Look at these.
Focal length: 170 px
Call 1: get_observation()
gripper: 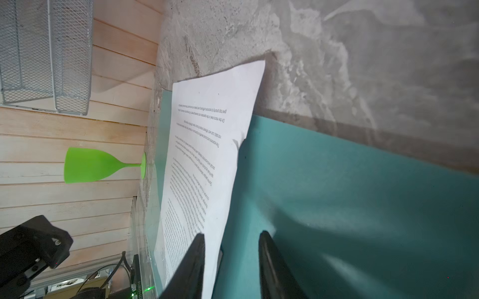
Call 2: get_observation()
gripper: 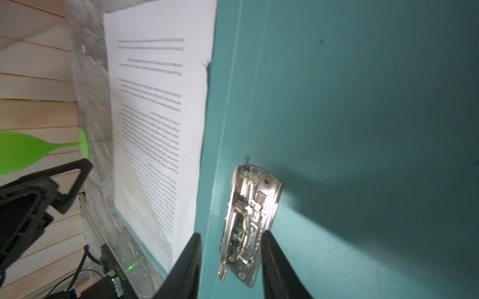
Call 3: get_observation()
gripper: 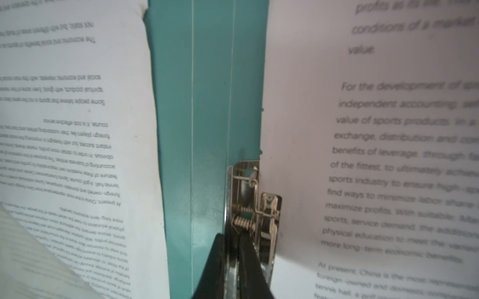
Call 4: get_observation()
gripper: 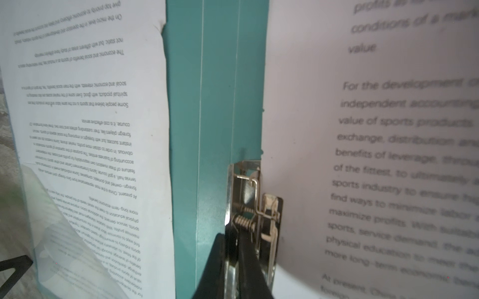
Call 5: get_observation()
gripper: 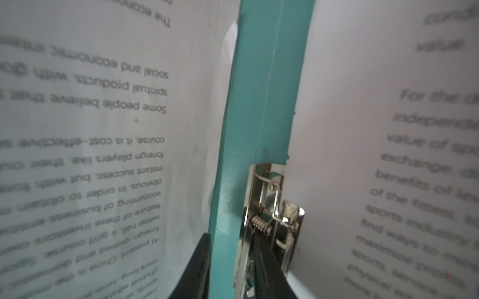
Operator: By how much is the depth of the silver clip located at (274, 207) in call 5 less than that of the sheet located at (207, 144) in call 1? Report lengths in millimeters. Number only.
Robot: 79
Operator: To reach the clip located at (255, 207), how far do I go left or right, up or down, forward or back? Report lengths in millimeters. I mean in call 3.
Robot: right by 15, up by 22 and forward by 2
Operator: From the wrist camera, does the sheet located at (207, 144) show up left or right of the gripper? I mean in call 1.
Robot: left
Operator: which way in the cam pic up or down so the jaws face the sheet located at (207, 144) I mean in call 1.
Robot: up
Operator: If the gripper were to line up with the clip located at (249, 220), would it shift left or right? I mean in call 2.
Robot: right
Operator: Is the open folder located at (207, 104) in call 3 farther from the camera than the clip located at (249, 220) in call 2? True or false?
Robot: False.
